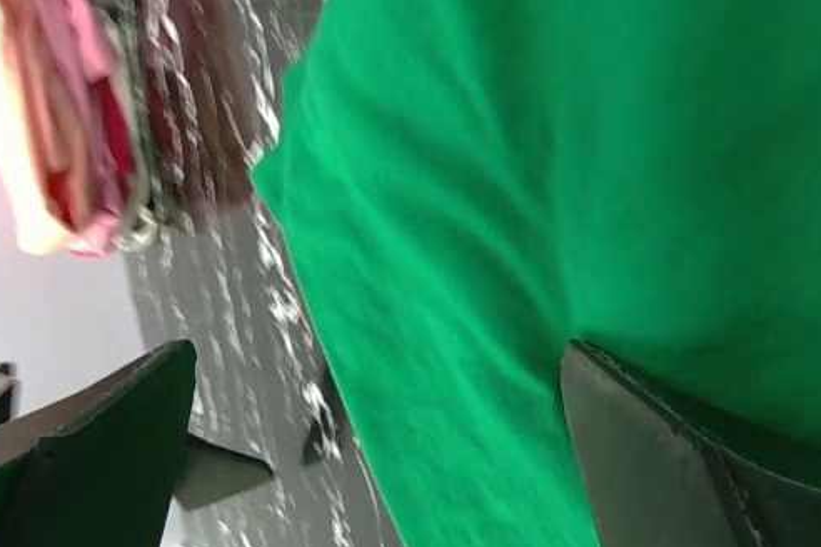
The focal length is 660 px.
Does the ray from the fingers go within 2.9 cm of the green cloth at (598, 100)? No
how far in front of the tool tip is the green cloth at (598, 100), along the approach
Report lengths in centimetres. It's 2.7 cm.
